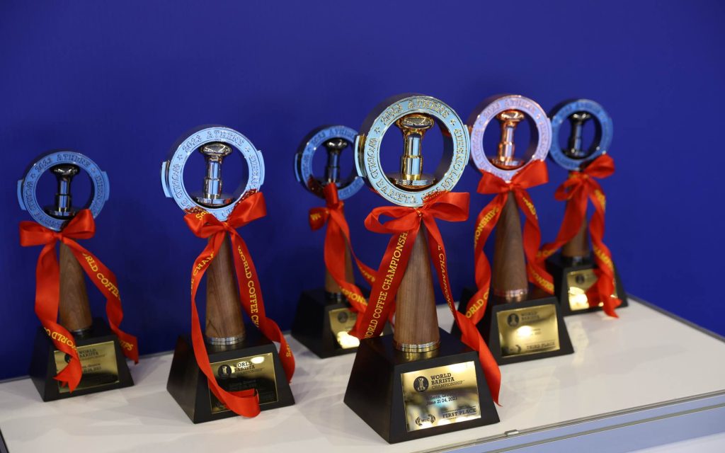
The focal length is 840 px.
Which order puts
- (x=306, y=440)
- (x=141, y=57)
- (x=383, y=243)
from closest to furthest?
(x=306, y=440)
(x=141, y=57)
(x=383, y=243)

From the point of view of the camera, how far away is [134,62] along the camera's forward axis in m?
1.35

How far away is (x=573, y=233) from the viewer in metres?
1.55

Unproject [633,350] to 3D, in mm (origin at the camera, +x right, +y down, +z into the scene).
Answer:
(452, 206, 1409)

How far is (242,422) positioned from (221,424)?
0.03 meters

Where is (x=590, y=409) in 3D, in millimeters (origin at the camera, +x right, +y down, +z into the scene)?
(323, 259, 1193)

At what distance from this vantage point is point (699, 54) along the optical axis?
1777mm

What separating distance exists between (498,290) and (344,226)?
0.28 m

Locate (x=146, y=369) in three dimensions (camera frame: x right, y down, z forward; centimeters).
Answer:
(-35, 23, 136)

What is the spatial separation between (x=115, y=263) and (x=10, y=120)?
0.28 meters

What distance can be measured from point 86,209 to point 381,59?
1.92ft

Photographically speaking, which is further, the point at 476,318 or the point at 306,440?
the point at 476,318

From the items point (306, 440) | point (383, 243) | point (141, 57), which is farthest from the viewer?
point (383, 243)

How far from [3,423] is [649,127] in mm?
1341

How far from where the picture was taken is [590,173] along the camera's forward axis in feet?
5.03

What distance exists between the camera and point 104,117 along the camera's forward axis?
1.35 meters

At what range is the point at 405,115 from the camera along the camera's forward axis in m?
1.12

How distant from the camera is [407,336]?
1163 mm

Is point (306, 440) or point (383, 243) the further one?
point (383, 243)

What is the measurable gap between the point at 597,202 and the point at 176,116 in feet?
2.50

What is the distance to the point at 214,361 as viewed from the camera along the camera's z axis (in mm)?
1170

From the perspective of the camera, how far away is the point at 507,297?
4.57 ft

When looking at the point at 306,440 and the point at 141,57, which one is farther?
the point at 141,57
